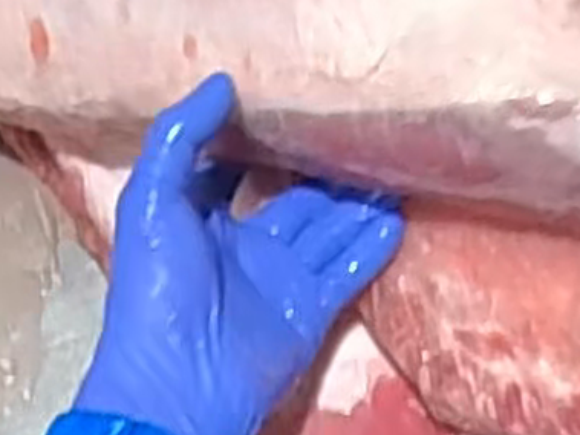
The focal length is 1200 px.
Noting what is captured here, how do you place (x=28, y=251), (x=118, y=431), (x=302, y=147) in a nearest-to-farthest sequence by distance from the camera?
(x=118, y=431), (x=302, y=147), (x=28, y=251)

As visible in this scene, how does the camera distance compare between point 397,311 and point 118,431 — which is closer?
point 118,431

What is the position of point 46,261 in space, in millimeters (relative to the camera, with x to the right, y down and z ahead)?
(-126, 22, 623)

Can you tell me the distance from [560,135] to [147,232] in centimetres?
15.2

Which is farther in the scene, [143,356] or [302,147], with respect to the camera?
[302,147]

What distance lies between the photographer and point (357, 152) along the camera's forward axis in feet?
1.49

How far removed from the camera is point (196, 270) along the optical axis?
1.436 ft

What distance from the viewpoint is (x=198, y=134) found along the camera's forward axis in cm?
44.7

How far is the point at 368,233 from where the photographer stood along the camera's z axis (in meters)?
0.50

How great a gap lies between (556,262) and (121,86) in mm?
193

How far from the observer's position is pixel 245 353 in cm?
43.9

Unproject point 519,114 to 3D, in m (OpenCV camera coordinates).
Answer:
(0.081, -0.037, 0.426)

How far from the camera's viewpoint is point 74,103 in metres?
0.53

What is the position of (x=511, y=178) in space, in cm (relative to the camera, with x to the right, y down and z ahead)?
(8.1, -1.4, 44.2)

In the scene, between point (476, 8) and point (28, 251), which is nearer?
point (476, 8)

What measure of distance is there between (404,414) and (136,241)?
15.5 centimetres

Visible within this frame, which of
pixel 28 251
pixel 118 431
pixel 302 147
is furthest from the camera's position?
pixel 28 251

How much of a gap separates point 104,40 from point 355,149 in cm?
12.6

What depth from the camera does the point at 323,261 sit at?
49.9 cm

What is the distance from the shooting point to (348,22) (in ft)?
1.47

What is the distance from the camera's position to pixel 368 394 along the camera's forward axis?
53.0 cm

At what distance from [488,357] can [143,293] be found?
147 mm

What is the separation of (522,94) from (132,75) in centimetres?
16.6
